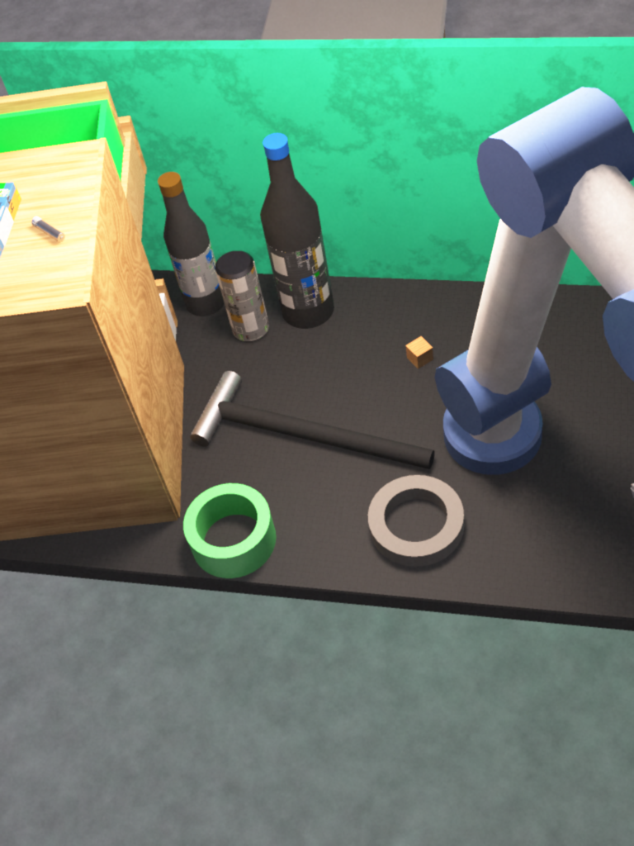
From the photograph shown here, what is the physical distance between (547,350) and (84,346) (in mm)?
653

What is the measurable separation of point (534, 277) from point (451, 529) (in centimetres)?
36.9

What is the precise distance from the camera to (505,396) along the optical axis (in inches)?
50.83

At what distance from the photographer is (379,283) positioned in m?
1.611

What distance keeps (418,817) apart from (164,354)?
1.036 metres

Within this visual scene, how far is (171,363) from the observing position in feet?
4.835

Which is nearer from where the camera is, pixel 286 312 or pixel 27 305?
pixel 27 305

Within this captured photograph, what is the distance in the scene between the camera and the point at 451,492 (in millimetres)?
1352

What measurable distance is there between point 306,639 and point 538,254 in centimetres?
134.6

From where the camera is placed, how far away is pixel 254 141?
174.4cm

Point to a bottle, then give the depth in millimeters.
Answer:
[189,249], 1512 millimeters

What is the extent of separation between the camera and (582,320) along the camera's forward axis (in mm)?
1520

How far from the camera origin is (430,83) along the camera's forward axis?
160.1 centimetres

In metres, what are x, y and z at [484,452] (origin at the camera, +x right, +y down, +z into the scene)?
(0.206, 0.036, 1.369)

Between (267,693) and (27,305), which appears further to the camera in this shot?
(267,693)

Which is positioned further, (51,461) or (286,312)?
(286,312)

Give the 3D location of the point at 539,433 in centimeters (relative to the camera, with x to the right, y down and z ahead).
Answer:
(27.5, 1.3, 137.9)

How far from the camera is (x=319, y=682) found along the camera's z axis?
2166 mm
